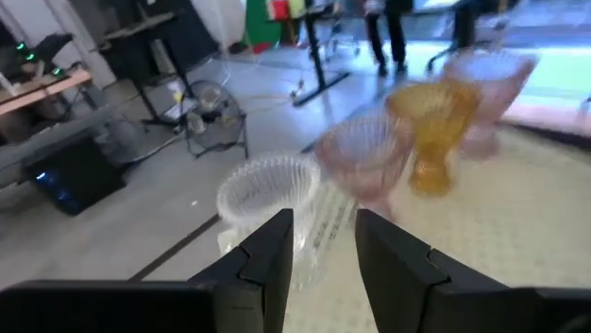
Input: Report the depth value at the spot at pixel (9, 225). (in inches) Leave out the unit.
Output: 87.3
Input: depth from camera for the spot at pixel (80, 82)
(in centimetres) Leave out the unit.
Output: 222.7
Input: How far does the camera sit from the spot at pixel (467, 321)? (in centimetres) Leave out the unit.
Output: 4.8
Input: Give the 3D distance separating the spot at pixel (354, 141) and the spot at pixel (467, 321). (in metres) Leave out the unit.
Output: 0.175
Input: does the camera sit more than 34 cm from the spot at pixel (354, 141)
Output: No
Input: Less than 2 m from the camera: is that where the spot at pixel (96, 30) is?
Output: No
